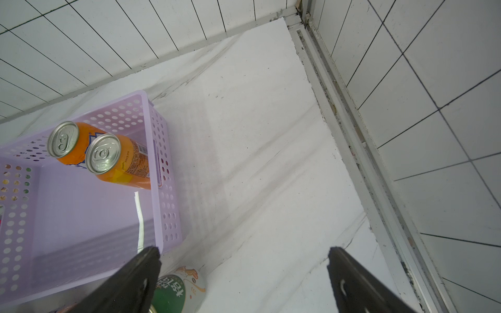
L/R offset from the gripper to the basket located at [81, 230] - left: 12.3 in
the basket located at [81, 230] forward separation from the jaw tips along the approach axis - 6.9 in
camera-to-metal rail located at [353, 135] distance - 12.7 in
the metal rail located at [353, 135] sideways distance from gripper - right: 7.8 in
